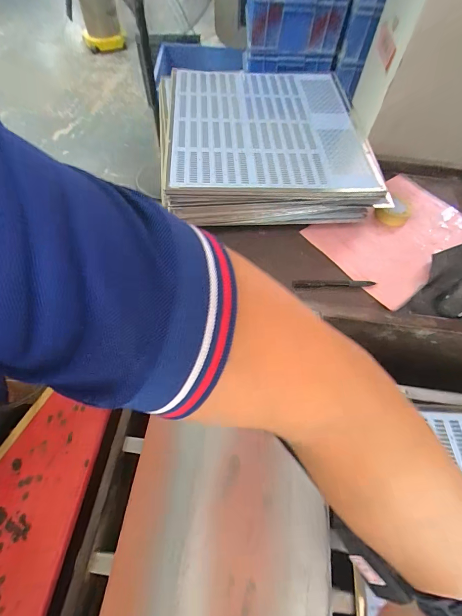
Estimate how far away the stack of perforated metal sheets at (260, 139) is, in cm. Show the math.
Endpoints: (160, 152), (373, 152)
Actual size ≈ 42.8 cm
Apparent size = 373 − 160 = 213 px
Focal length ≈ 310 px
Distance = focal length × actual size / apparent size = 310 × 42.8 / 213 = 62.3 cm
